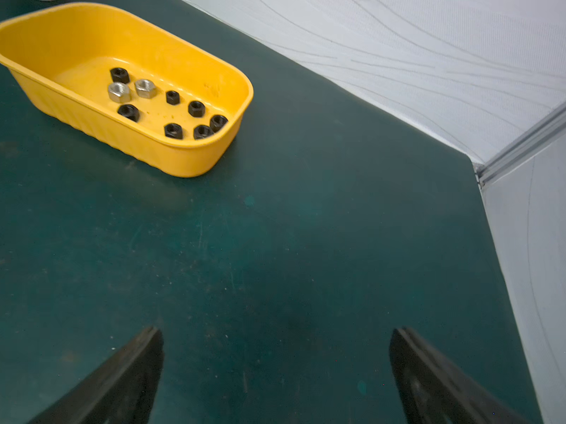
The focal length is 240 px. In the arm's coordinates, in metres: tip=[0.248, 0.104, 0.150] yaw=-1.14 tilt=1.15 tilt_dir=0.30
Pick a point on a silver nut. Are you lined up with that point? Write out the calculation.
Silver nut: pixel (118, 90)
Spot straight below the gripper: (222, 376)
Error right in the image ≈ -0.189 m
Error up in the image ≈ 0.303 m
Image right, in the arm's axes = (cos(yaw), sin(yaw)) = (cos(-1.14), sin(-1.14)) = (0.418, -0.909)
Image up, in the arm's axes = (-sin(yaw), cos(yaw)) = (0.909, 0.418)
Move = error right × image right + error up × image up = -0.189 × (0.418, -0.909) + 0.303 × (0.909, 0.418) = (0.196, 0.298) m
Target = tip + move = (0.248, 0.104) + (0.196, 0.298) = (0.444, 0.402) m
Distance to move = √(0.196² + 0.298²) = 0.357 m
Lined up (within 0.02 m)? 0.357 ≥ 0.02, so no
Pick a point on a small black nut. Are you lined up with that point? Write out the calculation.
Small black nut: pixel (172, 128)
Spot straight below the gripper: (222, 376)
Error right in the image ≈ -0.103 m
Error up in the image ≈ 0.254 m
Image right, in the arm's axes = (cos(yaw), sin(yaw)) = (cos(-1.14), sin(-1.14)) = (0.418, -0.909)
Image up, in the arm's axes = (-sin(yaw), cos(yaw)) = (0.909, 0.418)
Move = error right × image right + error up × image up = -0.103 × (0.418, -0.909) + 0.254 × (0.909, 0.418) = (0.188, 0.200) m
Target = tip + move = (0.248, 0.104) + (0.188, 0.200) = (0.436, 0.304) m
Distance to move = √(0.188² + 0.200²) = 0.274 m
Lined up (within 0.02 m)? 0.274 ≥ 0.02, so no
